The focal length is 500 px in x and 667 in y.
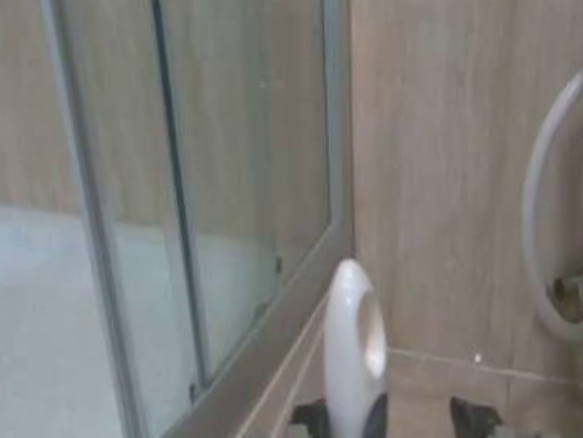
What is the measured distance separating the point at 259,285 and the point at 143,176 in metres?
0.206

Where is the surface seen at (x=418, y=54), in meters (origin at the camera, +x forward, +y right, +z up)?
(0.626, 0.159, 0.156)

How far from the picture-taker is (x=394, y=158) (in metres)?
0.660

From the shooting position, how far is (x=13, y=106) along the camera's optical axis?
93.9 centimetres

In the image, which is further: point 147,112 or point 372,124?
point 372,124

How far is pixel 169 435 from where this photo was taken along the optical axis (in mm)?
475

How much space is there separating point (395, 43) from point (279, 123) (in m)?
0.166

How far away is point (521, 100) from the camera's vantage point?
592mm

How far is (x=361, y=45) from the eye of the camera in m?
0.653

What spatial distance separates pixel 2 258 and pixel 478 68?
2.617 ft

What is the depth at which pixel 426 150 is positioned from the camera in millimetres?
640

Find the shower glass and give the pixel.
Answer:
[110, 152]

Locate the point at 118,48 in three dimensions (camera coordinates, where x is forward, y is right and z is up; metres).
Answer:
(0.428, -0.134, 0.099)

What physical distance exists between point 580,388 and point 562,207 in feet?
0.711

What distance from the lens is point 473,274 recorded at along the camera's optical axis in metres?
0.698

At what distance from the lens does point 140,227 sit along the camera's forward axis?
47.0 cm

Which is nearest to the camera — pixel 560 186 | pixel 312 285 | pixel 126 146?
pixel 126 146

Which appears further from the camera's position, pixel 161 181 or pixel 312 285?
pixel 312 285
